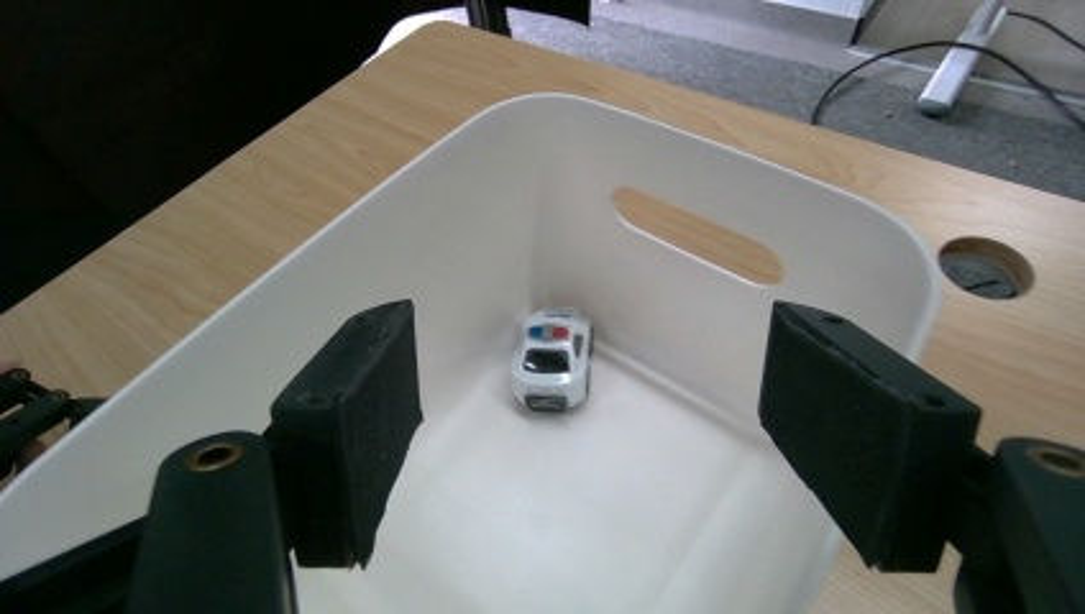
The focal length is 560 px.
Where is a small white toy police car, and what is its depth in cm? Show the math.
Pixel: (551, 369)
Edges: (513, 359), (589, 359)
Size in pixels = 589 - 513 = 76 px
Real size ≈ 4.0 cm
Distance from the camera = focal length * real size / size in pixels = 560 * 4.0 / 76 = 29.5 cm
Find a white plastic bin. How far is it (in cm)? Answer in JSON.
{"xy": [628, 505], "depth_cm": 27.1}
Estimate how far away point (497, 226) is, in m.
0.273
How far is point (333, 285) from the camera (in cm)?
21.2
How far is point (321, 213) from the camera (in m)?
0.433
